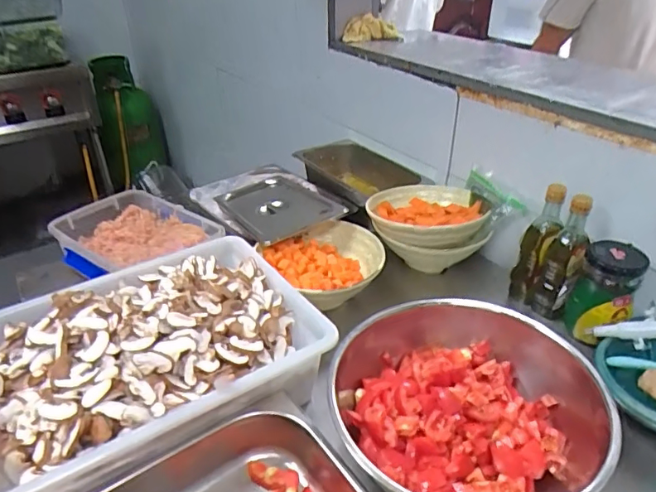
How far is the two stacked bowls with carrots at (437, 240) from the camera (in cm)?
96.9
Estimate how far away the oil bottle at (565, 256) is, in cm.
81.6
